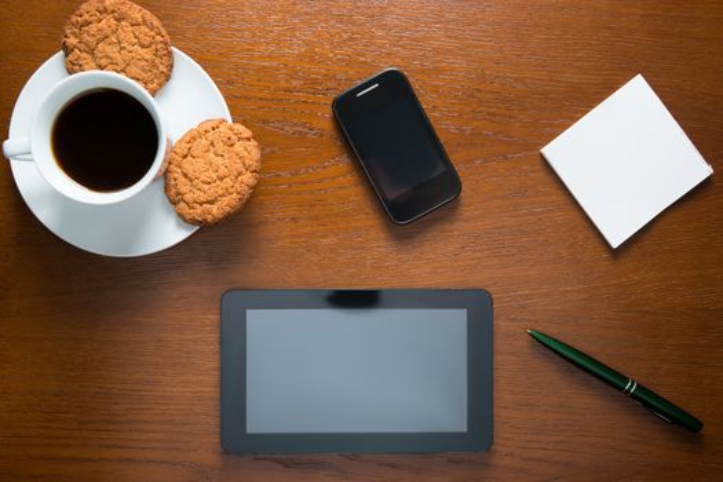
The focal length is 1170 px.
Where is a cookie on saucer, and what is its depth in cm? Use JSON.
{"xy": [212, 171], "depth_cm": 78.9}
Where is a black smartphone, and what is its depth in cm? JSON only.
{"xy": [397, 146], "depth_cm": 83.0}
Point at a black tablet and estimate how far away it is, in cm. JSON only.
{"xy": [355, 369], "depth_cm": 83.3}
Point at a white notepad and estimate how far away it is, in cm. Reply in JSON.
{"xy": [627, 161], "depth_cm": 84.6}
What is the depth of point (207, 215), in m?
0.785
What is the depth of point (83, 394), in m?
0.832
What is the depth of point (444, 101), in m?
0.839
